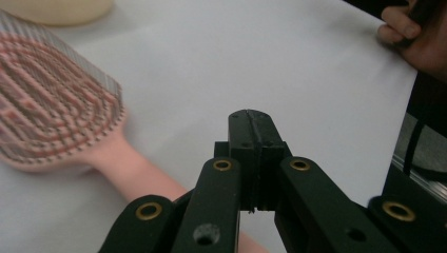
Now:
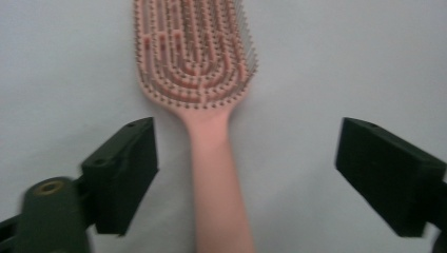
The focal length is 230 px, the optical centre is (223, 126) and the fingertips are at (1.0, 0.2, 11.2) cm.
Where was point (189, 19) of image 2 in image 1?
[30, 85]
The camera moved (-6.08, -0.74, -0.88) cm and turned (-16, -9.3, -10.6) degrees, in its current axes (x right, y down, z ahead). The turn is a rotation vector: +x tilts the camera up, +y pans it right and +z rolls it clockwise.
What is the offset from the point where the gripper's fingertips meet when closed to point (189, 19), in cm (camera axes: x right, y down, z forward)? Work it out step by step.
Same point in image 1: (30, 85)
Lens distortion: small
With the camera's turn undone = (30, 85) rotated by (16, 9.3, 10.6) degrees = (86, -10)
Parallax in x = 86 − 189 = -103 px
Pixels from centre = 86 − 223 = -137 px
Depth = (focal length × move right − pixels from centre × move ahead) ÷ parallax = (230 × (-6.08) − (-137) × (-0.88)) ÷ (-103) = (-1398.4 − 120.56) ÷ (-103) = -1518.96 ÷ (-103) = 14.7 cm
Right of the camera = (x − centre x) × depth ÷ focal length = (189 − 223) × 14.7 ÷ 230 = -2.2 cm
Down from the camera = (y − centre y) × depth ÷ focal length = (19 − 126) × 14.7 ÷ 230 = -6.8 cm
From the fingertips = (right, down, depth) − fingertips = (-2.2, -6.8, 14.7) − (1.0, 0.2, 11.2) = (-3.2, -7.0, 3.5) cm
Would the fingertips close on that exact spot? no
